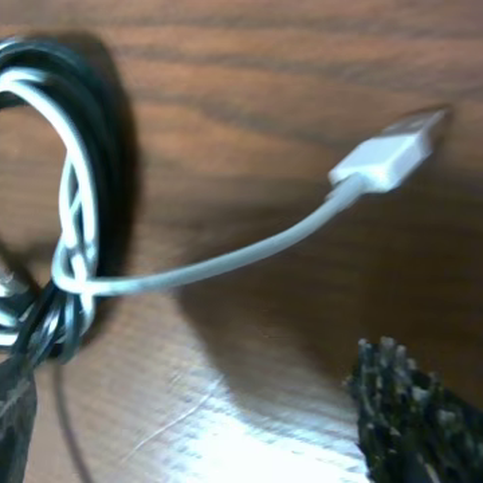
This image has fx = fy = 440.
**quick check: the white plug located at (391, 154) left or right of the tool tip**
Right, no doubt.

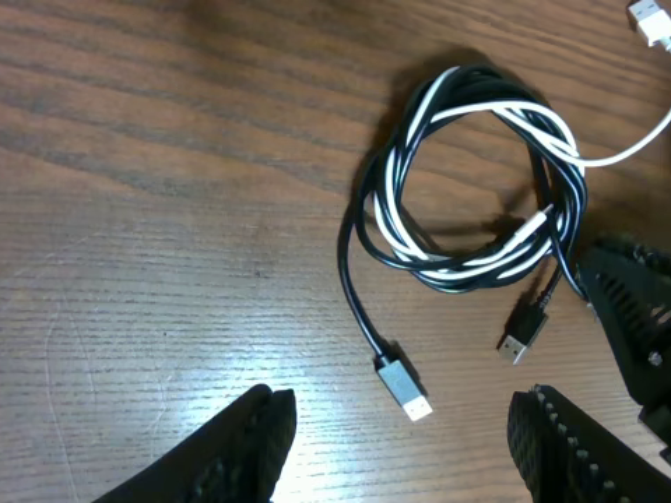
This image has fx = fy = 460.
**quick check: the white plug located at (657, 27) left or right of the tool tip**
Right, no doubt.

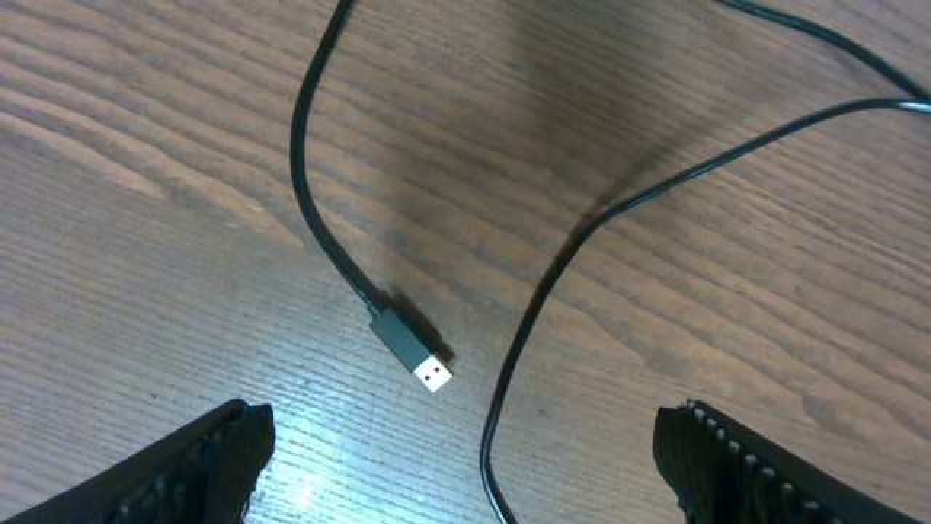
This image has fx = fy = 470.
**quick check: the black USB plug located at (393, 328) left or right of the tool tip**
Left, no doubt.

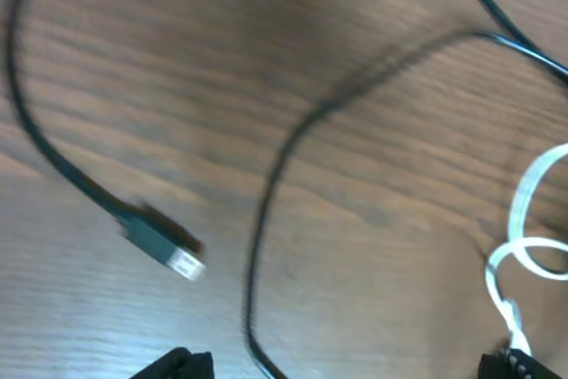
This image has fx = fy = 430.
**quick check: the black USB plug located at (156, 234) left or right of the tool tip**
Left, no doubt.

